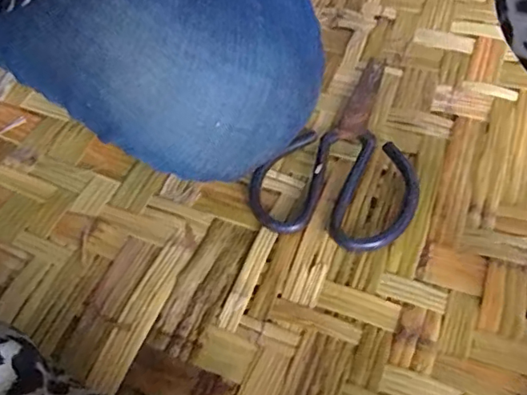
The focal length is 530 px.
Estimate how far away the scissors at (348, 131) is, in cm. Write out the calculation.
Edges: (248, 195), (384, 65)
Actual size across the view ~ 13.2 cm
Apparent size = sqrt((384 - 248)**2 + (195 - 65)**2) = 188 px
Depth = focal length * actual size / apparent size = 530 * 13.2 / 188 = 37.2 cm
